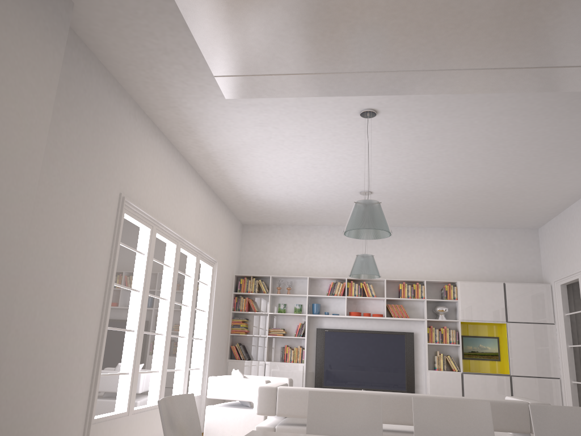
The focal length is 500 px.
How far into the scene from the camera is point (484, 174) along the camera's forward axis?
6.48 meters

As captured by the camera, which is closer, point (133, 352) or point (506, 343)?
point (133, 352)

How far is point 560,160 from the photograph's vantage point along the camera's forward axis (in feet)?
19.5

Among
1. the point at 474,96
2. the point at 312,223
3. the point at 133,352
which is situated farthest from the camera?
the point at 312,223

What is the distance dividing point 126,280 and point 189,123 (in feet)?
5.84

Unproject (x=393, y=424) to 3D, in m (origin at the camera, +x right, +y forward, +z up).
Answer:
(0.93, 4.53, -1.95)

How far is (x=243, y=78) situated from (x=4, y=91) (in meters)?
1.82

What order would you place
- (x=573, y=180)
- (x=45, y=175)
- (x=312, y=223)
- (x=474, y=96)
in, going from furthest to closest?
1. (x=312, y=223)
2. (x=573, y=180)
3. (x=474, y=96)
4. (x=45, y=175)

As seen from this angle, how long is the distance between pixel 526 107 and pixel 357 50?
2047mm

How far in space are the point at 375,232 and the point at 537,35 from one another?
2.18 m

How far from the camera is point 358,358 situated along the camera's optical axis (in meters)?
8.55

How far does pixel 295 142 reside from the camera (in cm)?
581

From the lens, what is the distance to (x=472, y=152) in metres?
5.83

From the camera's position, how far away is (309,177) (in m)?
6.95

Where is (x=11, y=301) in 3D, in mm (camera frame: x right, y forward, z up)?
(-1671, 3009, -564)

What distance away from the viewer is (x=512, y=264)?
8.82 meters

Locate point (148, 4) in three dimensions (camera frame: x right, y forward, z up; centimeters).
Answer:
(-102, 361, 145)

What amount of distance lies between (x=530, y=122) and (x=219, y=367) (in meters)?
5.86

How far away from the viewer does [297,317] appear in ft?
29.4

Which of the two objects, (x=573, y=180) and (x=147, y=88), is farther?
(x=573, y=180)

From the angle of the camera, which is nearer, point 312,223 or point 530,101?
point 530,101

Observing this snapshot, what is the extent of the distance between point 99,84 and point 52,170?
1020 millimetres

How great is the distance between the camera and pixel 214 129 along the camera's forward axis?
18.3ft
